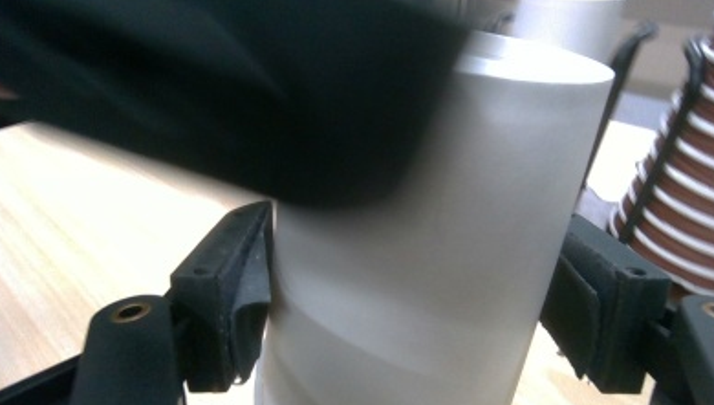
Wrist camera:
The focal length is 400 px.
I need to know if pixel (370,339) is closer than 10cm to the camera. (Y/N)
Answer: Y.
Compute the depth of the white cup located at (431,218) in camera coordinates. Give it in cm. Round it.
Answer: 6cm.
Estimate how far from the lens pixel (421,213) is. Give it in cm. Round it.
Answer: 6cm.
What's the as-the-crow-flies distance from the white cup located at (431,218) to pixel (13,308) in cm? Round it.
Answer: 27cm.
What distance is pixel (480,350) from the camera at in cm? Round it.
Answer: 7cm.
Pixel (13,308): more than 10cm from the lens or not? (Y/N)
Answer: Y.
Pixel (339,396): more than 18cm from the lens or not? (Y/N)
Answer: N.
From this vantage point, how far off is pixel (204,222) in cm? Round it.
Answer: 29cm.
